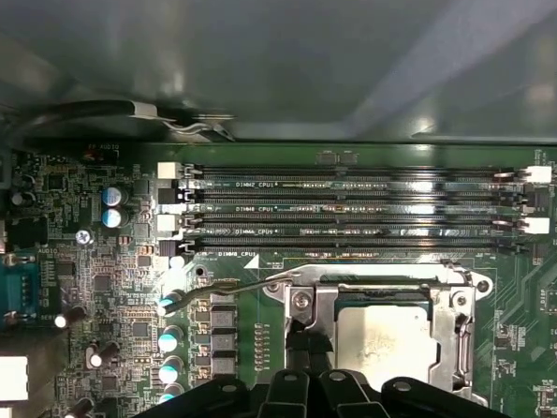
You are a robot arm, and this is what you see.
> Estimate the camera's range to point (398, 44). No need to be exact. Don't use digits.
sixty-seven millimetres
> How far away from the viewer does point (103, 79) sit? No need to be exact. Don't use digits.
ninety-two millimetres
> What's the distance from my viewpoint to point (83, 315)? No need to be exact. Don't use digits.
one hundred sixty-five millimetres
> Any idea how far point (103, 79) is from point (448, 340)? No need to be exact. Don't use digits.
one hundred sixty-four millimetres
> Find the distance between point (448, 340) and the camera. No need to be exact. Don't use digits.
one hundred sixty-one millimetres
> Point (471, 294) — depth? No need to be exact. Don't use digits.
one hundred sixty-two millimetres
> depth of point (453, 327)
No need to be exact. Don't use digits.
one hundred sixty millimetres
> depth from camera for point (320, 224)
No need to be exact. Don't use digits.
one hundred sixty-three millimetres
